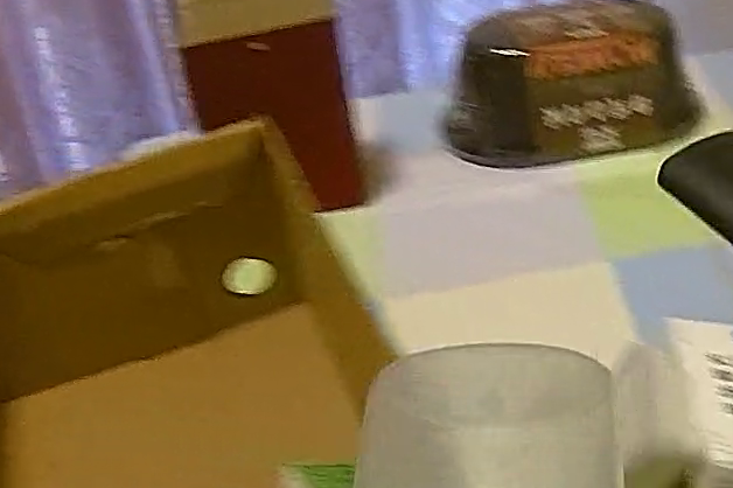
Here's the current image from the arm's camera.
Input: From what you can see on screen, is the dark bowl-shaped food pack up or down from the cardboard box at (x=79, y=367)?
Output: up
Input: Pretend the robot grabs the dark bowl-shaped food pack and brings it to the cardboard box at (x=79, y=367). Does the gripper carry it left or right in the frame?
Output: left
